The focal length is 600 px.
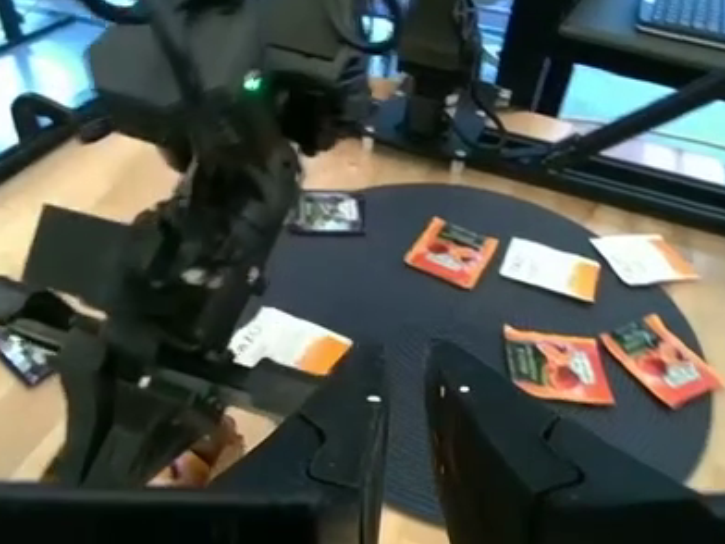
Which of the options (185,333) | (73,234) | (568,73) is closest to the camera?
(73,234)

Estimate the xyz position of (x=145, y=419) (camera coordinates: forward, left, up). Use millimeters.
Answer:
(246, 91, -61)

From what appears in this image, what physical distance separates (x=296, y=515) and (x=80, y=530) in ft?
0.042

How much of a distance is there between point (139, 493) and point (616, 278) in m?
0.593

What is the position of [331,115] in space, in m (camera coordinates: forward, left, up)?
(0.300, 0.016, 0.079)

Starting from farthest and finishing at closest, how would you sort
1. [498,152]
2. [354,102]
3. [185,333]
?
[498,152] → [354,102] → [185,333]

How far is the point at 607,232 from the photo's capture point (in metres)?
0.633

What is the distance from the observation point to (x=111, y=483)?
24.3 cm

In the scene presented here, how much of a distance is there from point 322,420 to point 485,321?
45.2 cm

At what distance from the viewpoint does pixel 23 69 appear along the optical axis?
2.868 metres

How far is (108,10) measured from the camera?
0.745 feet

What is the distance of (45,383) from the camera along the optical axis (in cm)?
42.1

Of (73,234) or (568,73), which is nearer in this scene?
(73,234)

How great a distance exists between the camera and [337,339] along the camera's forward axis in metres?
0.478

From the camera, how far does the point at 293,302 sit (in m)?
0.506

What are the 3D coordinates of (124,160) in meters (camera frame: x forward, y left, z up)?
(0.646, 0.263, 0.124)

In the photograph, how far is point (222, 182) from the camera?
0.844 ft

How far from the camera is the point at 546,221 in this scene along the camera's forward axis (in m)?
0.632

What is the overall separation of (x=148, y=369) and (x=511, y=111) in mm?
697

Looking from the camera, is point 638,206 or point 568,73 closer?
point 638,206

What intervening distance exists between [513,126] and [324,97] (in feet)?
1.830

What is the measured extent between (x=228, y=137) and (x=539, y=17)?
840 mm
